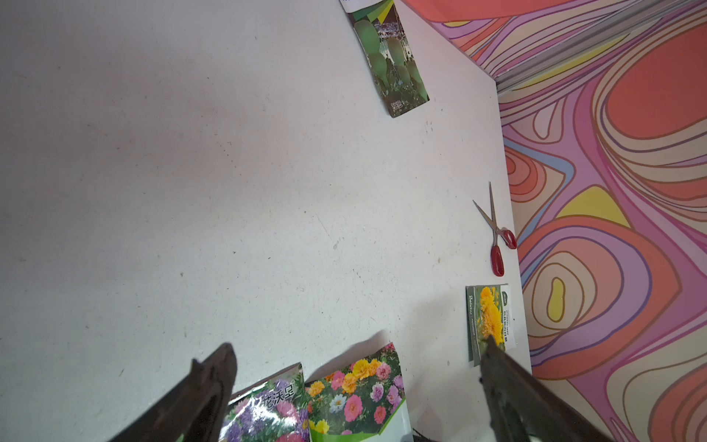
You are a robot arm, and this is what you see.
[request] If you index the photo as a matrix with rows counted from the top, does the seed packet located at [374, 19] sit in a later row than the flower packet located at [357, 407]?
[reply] No
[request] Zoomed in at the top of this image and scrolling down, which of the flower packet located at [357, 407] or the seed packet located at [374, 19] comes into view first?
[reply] The seed packet
